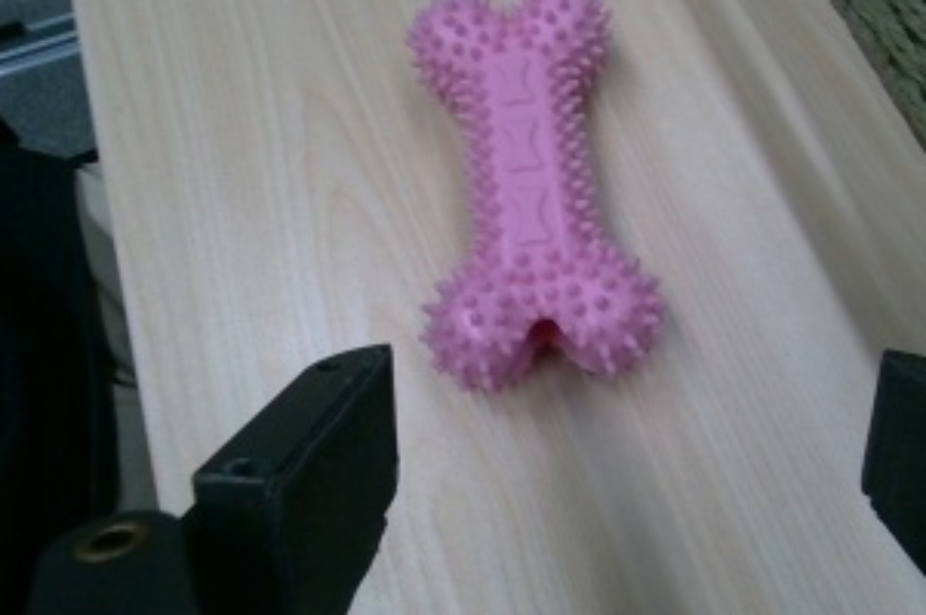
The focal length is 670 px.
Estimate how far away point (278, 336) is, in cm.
18.8
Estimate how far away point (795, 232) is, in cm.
18.8
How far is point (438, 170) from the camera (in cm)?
20.3
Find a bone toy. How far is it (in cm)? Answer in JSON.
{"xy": [539, 182], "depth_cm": 16.7}
